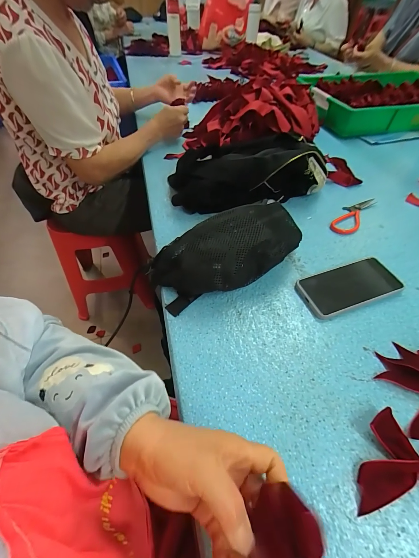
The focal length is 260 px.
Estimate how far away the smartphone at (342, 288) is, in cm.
42.7
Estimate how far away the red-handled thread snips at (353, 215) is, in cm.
56.0
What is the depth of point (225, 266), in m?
0.375
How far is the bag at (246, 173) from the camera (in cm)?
57.2
